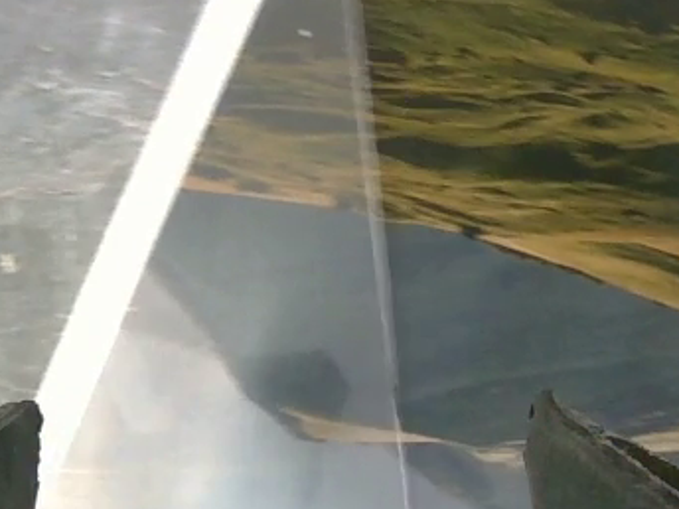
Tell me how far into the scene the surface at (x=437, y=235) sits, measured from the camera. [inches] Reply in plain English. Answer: Somewhere near 7.8 inches.
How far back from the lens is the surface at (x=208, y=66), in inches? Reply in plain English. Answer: 8.4 inches.
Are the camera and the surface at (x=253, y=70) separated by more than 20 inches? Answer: nope
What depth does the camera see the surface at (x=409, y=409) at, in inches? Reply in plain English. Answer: It's about 7.8 inches away.
